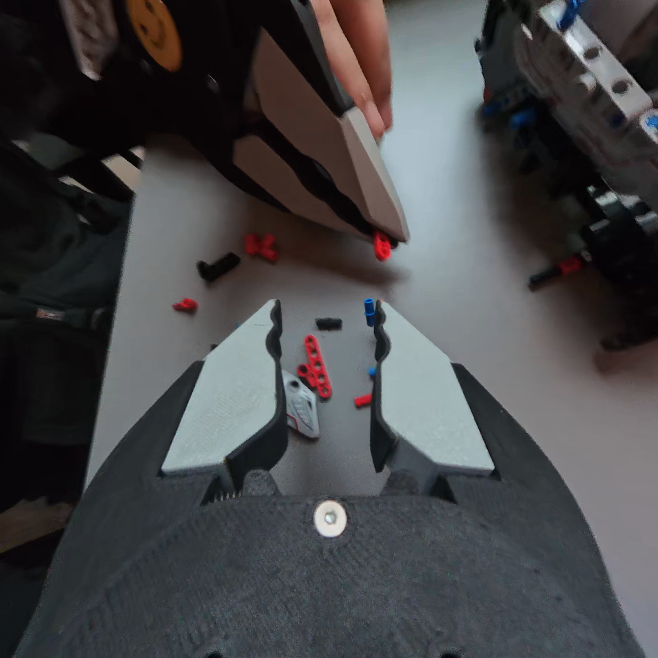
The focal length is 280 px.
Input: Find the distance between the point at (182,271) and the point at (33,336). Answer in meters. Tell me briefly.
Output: Just about 0.140 metres.
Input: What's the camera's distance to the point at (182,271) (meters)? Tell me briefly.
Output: Estimated at 0.221 metres.
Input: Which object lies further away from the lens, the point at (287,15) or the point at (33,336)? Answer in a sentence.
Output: The farther one is the point at (33,336).
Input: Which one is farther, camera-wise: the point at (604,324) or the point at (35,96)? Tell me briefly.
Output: Looks like the point at (604,324).
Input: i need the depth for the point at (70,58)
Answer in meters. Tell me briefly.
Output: Close to 0.105 metres.
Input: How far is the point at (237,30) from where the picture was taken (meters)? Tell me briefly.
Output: About 0.107 metres.
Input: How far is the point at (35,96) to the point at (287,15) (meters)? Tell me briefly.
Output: About 0.092 metres.
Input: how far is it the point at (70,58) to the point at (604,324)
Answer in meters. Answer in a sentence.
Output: It's about 0.254 metres.
